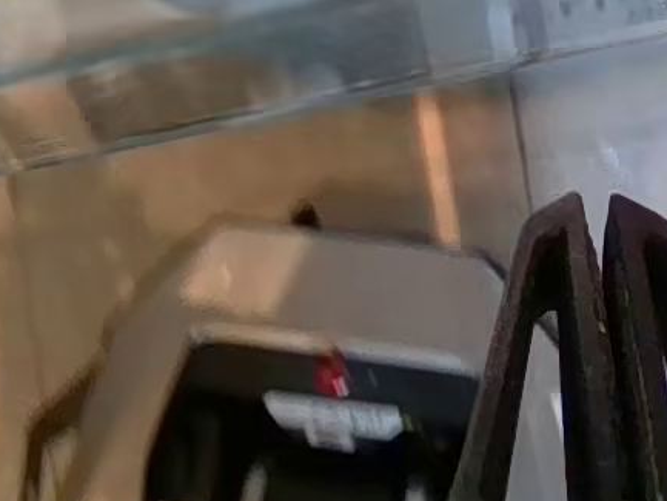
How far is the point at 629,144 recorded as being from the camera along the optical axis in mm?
1066

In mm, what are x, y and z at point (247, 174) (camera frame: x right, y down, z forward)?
(-97, -88, 1212)

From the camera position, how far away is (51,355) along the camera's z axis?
1.298 meters

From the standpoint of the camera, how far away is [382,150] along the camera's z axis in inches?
45.56

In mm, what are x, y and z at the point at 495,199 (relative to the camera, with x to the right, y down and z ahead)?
(181, -57, 1115)

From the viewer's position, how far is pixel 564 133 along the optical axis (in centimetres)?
108.8

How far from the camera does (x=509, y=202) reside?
110.8cm

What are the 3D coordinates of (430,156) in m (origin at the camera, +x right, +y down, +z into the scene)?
(0.111, -0.107, 1.139)

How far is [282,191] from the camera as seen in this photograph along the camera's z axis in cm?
119.6

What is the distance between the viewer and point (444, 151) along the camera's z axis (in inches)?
44.63

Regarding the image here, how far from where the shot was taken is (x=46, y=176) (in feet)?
4.251

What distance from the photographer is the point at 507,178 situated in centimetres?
111.0

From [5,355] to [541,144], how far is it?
2.327 ft

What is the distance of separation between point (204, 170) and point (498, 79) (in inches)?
14.42
